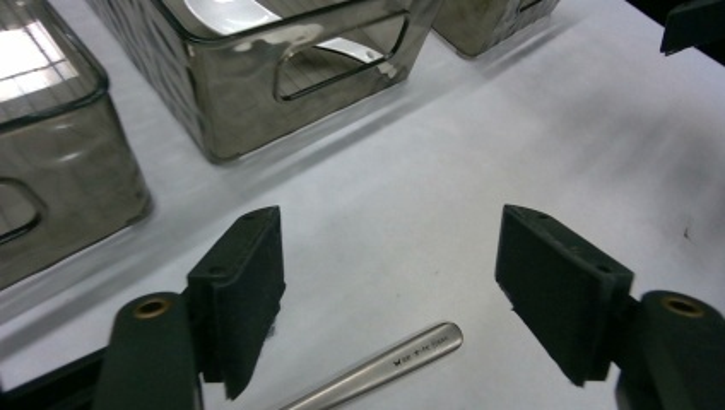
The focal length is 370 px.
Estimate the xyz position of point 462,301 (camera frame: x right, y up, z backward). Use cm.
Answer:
(5.1, -4.9, -18.7)

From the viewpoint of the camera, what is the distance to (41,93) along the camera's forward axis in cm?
18.2

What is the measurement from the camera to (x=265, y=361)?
0.152m

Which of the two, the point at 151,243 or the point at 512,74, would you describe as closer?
the point at 151,243

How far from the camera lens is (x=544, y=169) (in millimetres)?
249

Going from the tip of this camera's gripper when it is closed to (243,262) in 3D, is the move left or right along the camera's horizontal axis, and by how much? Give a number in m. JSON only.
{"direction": "left", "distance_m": 0.033}

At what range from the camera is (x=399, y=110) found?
9.56 inches

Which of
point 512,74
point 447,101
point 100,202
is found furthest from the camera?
point 512,74

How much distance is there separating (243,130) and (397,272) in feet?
0.336

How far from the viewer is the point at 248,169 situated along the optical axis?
0.194 meters

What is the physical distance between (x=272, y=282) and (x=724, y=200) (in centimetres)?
35.2

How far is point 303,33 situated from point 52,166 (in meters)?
0.100

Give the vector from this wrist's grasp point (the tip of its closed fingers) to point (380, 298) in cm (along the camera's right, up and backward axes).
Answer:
(-0.1, -3.7, -6.4)

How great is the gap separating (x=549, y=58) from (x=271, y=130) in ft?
0.853

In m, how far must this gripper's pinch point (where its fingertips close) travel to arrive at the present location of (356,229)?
0.080

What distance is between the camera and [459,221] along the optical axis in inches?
8.29

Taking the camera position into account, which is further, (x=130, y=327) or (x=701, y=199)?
(x=701, y=199)

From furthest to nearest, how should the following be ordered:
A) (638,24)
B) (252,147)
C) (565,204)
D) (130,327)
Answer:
1. (638,24)
2. (565,204)
3. (252,147)
4. (130,327)

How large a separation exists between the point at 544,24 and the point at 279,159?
0.976 feet

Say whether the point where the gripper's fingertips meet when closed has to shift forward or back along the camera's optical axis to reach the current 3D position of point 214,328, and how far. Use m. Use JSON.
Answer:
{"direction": "back", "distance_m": 0.047}

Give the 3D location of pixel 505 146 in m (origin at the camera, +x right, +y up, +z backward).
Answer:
(0.097, 0.040, -0.251)

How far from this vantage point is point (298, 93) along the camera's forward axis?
7.32 inches

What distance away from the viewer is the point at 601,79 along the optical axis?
323 millimetres

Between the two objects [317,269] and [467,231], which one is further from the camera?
[467,231]

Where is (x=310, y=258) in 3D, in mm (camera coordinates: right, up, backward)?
(-25, -26, -179)

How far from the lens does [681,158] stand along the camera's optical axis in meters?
0.294

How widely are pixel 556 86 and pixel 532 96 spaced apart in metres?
0.033
